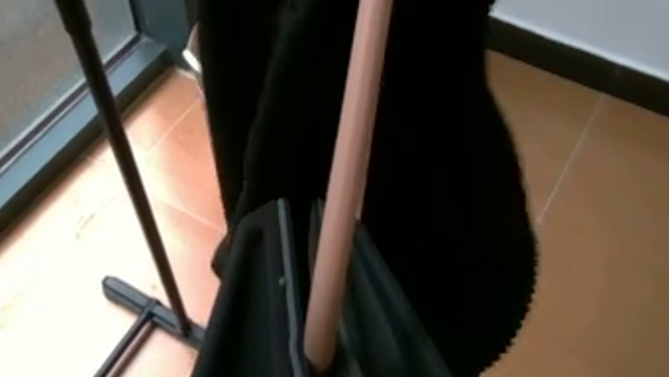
Query: Depth of point [595, 266] from the viewer? A rough figure will do.
Result: 138 cm
Query: Which is the more distant of point [573, 295] and point [599, 160]?
Result: Point [599, 160]
Query: From the camera, how far is point [591, 240]? A rough figure will do.
Result: 142 cm
Query: Find the depth of point [618, 364]. A rough figure will do.
Result: 125 cm
Query: So how far away from us is point [63, 81] in this picture? A rough figure will do.
Result: 146 cm
